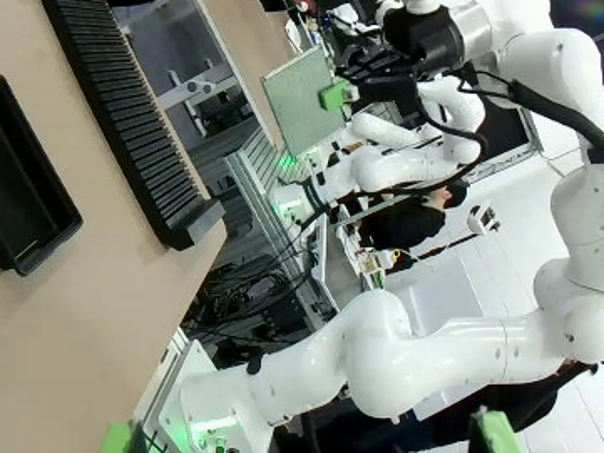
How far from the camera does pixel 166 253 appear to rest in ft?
2.836

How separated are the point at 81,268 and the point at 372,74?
0.397m

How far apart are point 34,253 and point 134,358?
0.629 feet

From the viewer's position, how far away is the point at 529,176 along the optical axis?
4189mm

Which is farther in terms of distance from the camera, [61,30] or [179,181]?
[179,181]

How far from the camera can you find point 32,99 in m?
0.676

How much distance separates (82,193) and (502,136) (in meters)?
4.147

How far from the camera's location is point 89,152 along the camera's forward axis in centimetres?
76.9

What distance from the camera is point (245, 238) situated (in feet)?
7.368

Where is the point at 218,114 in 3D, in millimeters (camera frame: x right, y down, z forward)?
(-428, -573, 3032)

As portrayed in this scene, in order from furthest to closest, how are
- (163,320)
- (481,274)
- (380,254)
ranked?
(481,274) → (380,254) → (163,320)

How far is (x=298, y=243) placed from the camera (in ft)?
6.879

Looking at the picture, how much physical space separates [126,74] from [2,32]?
27.7 cm

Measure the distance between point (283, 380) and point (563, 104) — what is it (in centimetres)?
58.4

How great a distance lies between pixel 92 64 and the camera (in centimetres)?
82.0

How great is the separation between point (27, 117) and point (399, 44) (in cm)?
44.9

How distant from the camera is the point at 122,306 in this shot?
0.701 metres

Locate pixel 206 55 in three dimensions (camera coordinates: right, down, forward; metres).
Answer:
(-0.591, -1.057, 3.612)

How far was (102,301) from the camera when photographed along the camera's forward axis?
664 mm

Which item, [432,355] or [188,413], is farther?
[188,413]

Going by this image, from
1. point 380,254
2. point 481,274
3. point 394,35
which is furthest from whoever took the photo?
point 481,274

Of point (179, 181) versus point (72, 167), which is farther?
point (179, 181)

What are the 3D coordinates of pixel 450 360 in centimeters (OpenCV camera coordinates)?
(22.3, 20.0, 87.2)
